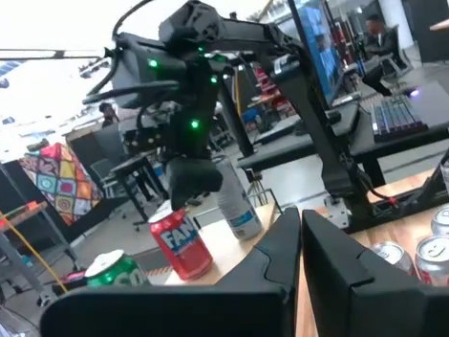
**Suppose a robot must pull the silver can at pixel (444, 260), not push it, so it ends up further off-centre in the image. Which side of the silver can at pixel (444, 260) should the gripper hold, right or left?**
right

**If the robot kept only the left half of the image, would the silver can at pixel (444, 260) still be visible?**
no

